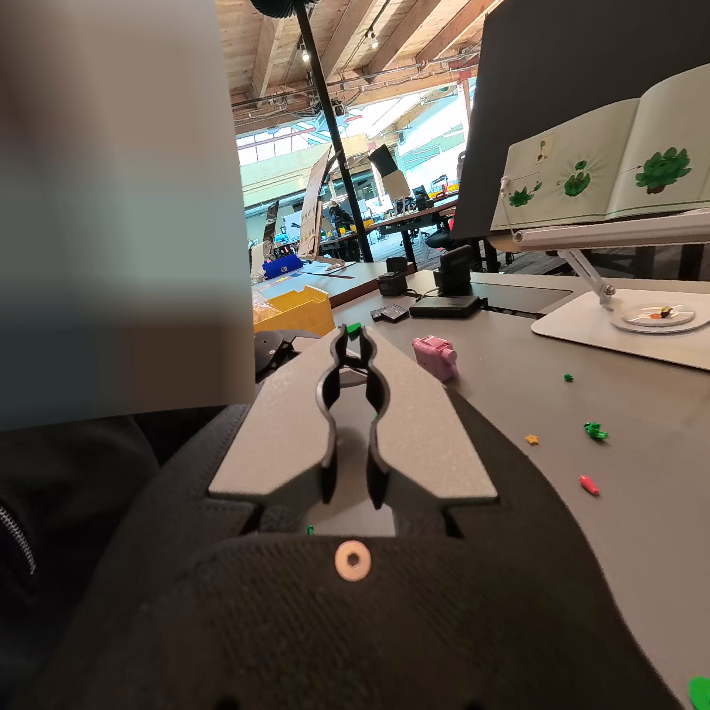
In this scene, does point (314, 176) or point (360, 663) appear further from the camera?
point (314, 176)

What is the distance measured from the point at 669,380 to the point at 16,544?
1.702ft

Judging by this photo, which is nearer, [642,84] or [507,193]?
[642,84]

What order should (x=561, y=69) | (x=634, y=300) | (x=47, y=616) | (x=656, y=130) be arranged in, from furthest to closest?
(x=634, y=300) > (x=561, y=69) > (x=656, y=130) > (x=47, y=616)

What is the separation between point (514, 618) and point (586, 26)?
49.4 cm

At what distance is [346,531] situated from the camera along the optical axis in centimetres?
24.6

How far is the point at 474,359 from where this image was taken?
16.33 inches

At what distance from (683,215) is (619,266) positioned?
227.5 cm

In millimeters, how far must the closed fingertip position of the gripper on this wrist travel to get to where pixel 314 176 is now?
1516

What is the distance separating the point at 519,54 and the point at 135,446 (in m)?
0.615

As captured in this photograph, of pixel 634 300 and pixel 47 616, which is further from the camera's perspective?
pixel 634 300

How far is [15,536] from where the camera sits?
183 millimetres

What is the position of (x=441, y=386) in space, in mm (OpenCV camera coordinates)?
(28, 10, 95)

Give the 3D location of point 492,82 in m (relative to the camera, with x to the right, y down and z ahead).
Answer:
(0.186, -0.369, 0.403)

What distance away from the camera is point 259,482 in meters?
0.066

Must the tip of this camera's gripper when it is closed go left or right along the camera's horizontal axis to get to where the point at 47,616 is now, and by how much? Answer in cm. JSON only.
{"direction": "left", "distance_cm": 19.3}

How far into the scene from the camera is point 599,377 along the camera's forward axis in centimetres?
31.2

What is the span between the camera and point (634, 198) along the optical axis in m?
0.265

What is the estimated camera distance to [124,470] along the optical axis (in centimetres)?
25.2

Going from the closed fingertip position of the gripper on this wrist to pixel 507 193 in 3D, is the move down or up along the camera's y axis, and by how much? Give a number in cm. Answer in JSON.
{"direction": "up", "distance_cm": 19.6}

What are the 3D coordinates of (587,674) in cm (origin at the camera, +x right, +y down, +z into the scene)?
(3.0, 4.2, 3.9)

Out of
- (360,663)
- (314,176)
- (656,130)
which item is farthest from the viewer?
(314,176)

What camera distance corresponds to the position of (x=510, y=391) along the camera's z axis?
335 millimetres

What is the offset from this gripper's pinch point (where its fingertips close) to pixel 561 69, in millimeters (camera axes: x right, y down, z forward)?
(223, -294, 169)

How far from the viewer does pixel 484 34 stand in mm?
410

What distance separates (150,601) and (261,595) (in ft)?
0.055

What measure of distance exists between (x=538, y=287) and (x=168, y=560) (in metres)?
0.658
